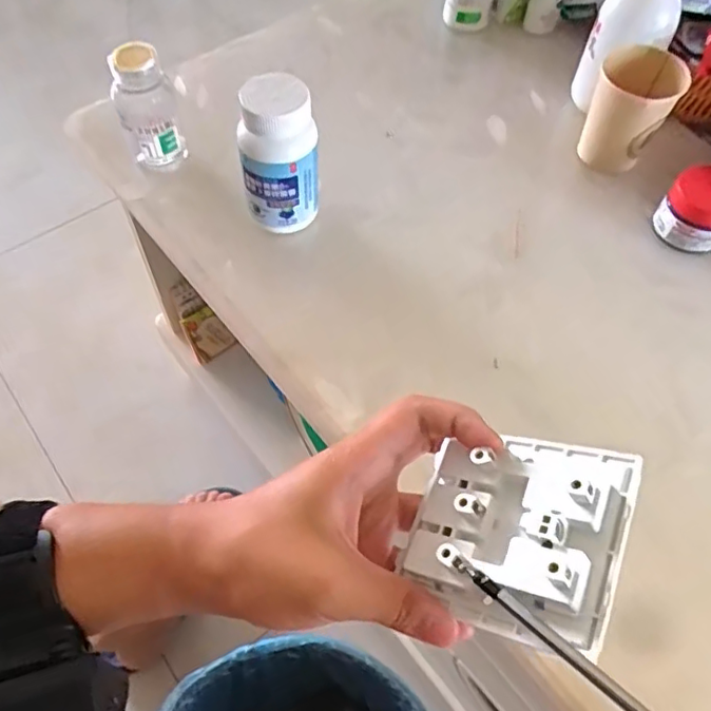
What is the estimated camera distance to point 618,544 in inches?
9.18

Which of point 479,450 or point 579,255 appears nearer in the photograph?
point 479,450

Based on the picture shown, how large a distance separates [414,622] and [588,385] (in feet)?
0.908

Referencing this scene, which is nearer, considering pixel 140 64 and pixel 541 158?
pixel 140 64

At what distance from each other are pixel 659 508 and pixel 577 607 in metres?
0.233

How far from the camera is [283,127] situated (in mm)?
446

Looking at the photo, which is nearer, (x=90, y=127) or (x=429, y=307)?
(x=429, y=307)

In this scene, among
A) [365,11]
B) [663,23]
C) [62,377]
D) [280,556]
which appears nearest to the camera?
[280,556]

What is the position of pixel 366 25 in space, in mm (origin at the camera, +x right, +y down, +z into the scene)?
(11, -356, 694)

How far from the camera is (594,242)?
21.27 inches

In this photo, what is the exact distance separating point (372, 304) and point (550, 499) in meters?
0.276

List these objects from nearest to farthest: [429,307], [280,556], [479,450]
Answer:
[280,556], [479,450], [429,307]

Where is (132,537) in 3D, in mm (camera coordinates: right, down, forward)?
(-91, 74, 246)

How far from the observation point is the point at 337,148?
577mm

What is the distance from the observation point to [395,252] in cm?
51.8

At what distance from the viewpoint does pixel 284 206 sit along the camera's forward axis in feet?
1.636

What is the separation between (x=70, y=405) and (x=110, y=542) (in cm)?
75.6

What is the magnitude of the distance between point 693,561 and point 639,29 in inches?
16.88

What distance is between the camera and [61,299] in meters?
0.979

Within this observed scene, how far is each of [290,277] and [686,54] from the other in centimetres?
43.5

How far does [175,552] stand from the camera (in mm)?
241

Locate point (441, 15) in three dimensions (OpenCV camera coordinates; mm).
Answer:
(91, -365, 697)

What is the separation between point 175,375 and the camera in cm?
93.6
